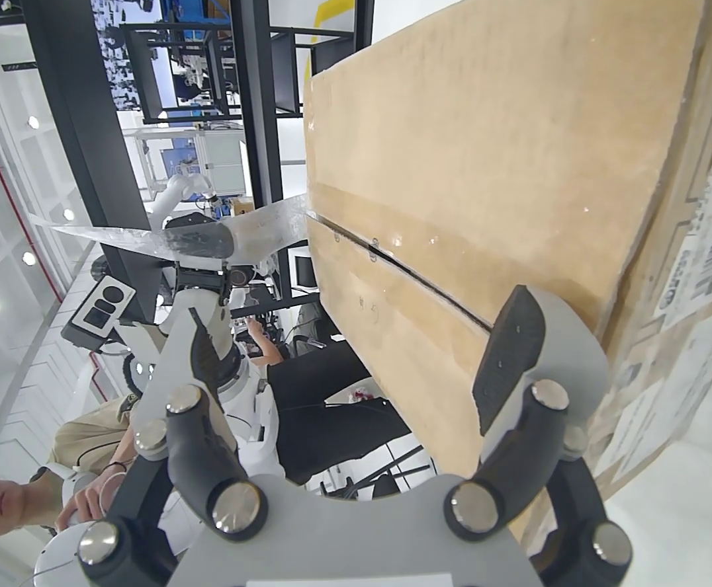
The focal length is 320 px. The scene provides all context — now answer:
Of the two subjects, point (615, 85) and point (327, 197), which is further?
point (327, 197)

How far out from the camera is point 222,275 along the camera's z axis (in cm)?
31.1

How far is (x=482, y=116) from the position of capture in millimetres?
104

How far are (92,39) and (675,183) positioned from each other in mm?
964

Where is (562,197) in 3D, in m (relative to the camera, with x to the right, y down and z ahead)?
(0.060, -0.028, 0.087)

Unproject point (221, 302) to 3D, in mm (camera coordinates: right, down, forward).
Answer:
(-130, 9, 313)

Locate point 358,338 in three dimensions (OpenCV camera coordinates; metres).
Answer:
(0.001, 0.039, 0.277)

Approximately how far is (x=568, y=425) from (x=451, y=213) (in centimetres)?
8.7

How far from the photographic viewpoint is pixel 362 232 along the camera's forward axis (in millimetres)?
215

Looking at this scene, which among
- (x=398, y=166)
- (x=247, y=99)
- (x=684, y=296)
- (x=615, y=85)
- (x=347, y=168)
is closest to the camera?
(x=615, y=85)

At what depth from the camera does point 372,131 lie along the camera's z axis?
6.65 inches

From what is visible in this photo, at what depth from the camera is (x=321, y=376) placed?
1.08m

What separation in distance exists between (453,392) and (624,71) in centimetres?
15.2

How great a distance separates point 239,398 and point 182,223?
205mm

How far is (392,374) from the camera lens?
0.788 ft

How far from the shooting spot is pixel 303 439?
89.5cm

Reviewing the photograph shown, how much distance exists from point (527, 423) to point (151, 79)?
68.40 inches

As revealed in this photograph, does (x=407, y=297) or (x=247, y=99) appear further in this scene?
(x=247, y=99)

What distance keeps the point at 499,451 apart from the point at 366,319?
0.19m

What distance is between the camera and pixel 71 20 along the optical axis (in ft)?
1.66

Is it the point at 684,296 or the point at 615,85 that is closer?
the point at 615,85

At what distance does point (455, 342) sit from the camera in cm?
15.6

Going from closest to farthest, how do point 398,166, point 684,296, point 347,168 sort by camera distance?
point 684,296, point 398,166, point 347,168
